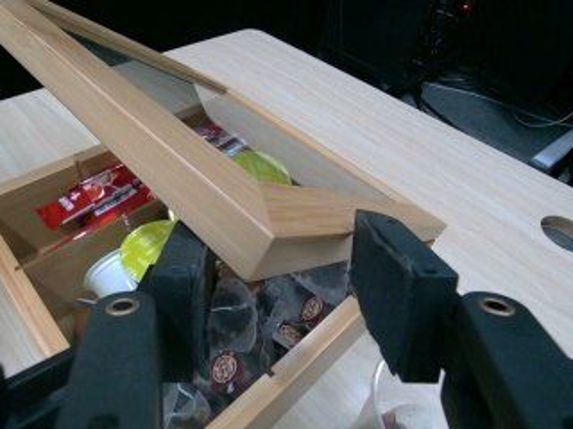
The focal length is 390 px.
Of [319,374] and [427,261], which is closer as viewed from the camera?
[427,261]

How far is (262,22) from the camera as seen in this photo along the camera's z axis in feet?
5.346

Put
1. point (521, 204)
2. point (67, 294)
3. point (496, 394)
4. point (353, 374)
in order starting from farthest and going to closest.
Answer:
point (521, 204), point (353, 374), point (67, 294), point (496, 394)

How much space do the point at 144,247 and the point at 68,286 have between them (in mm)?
67

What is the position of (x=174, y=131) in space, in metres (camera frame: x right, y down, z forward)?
(-0.032, -0.024, 0.108)

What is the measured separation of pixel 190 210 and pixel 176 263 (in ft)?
0.056

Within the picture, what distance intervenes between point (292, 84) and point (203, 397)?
0.450 m

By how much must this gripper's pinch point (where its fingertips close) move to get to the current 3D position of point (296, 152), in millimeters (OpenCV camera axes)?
(9, -56, 203)

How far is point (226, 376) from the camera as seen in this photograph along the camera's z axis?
210 mm

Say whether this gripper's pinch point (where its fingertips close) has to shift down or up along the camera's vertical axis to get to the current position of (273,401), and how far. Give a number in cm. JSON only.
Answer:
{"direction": "down", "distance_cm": 8.3}

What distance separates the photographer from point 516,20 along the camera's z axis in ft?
5.205

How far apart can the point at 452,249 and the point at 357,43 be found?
151.1cm

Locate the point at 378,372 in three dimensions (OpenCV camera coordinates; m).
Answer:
(0.042, 0.073, 0.183)

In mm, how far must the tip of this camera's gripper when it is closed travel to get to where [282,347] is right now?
146

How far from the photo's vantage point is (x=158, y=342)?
0.059 meters

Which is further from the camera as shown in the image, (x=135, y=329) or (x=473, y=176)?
(x=473, y=176)

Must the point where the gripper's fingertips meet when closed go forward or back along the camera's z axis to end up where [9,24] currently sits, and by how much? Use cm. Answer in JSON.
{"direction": "forward", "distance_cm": 3.4}

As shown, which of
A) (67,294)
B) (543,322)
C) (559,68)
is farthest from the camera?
(559,68)

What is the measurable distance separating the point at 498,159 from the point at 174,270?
507 mm

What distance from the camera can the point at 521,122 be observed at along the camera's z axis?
6.151 feet

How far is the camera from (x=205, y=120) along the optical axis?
12.99 inches

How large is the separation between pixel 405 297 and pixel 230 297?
169 mm

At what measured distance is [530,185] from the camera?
46.4 centimetres

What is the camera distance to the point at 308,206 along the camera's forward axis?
111 millimetres

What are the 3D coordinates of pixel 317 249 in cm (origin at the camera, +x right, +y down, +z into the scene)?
(0.8, 0.9, 9.8)

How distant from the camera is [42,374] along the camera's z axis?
0.058m

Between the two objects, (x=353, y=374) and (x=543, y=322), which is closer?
(x=353, y=374)
